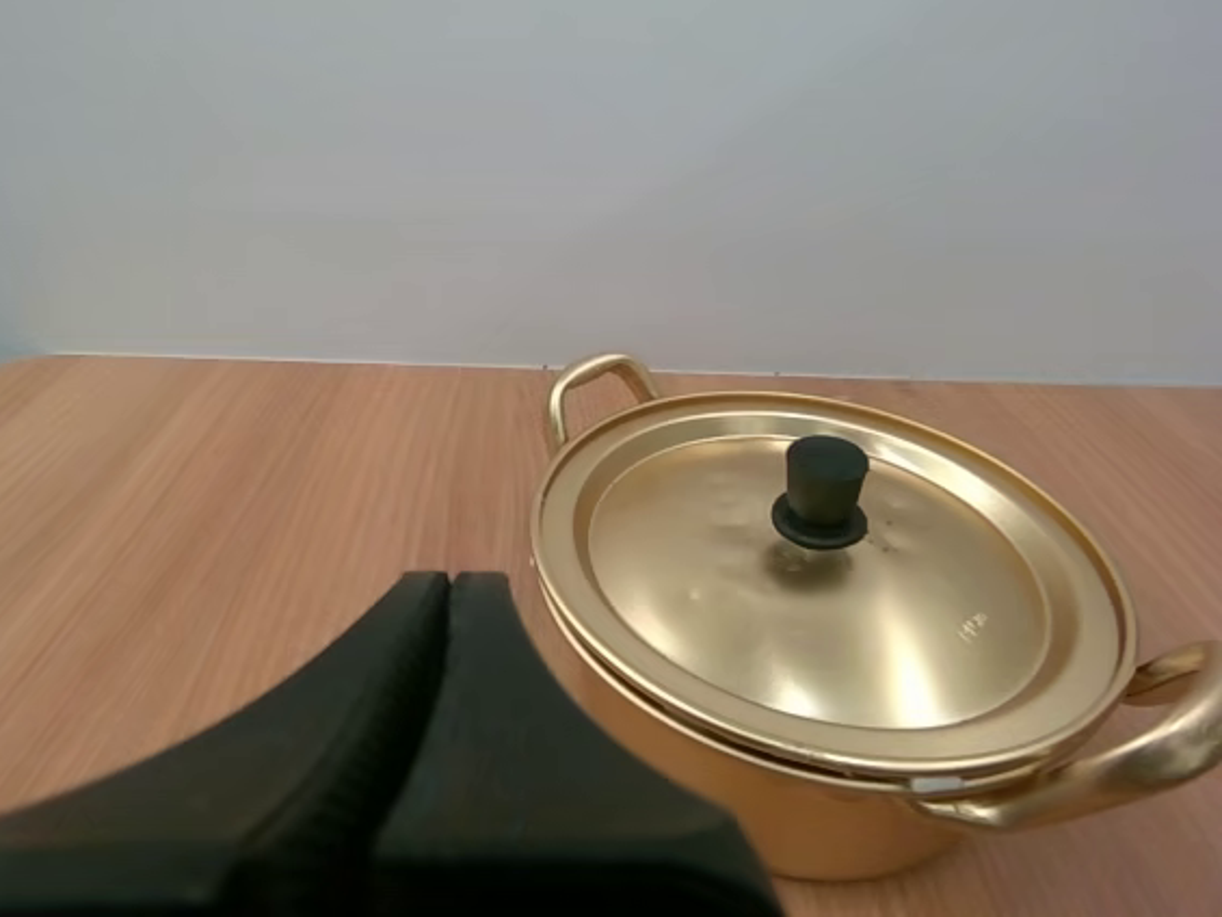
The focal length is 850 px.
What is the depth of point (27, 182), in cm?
45.5
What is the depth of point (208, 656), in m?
0.301
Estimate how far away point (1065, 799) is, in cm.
18.0
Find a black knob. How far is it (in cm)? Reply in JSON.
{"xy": [816, 515], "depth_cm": 23.9}
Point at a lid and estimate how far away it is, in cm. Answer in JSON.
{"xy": [859, 602], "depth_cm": 22.4}
